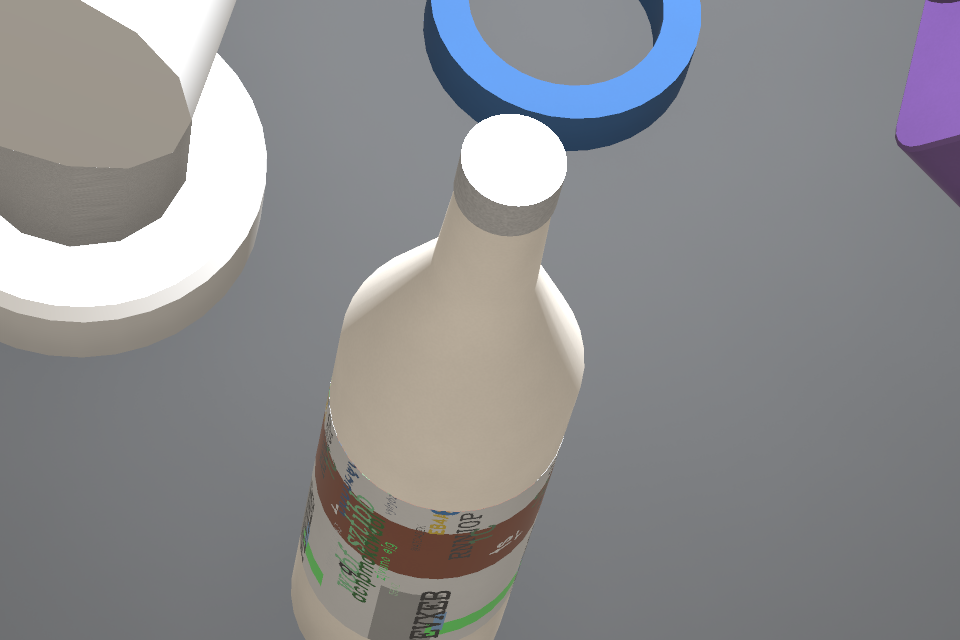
[request] Estimate how far from the lens point (517, 292) is. Answer in millimeters. A rough figure will do.
[reply] 1006 mm
[request] How far is the bottle located at (444, 411) away from point (70, 545), in millimeters? A rough figure will do.
[reply] 234 mm
[request] Give the depth of the bottle located at (444, 411) relative to the camera. Answer in millimeters. A rough figure will do.
[reply] 1037 mm
[request] Roughly how much farther back than point (522, 216) is point (70, 545), in millimeters? A rough figure will do.
[reply] 256 mm
[request] Where along the depth axis is point (436, 587), counting from the camera, in millimeters? A rough figure will do.
[reply] 1131 mm
[request] Report the depth value at point (368, 481). Answer in millimeters. A rough figure will do.
[reply] 1082 mm
[request] How far is point (517, 292) from point (436, 587), in millimeters? A rough figure will do.
[reply] 159 mm
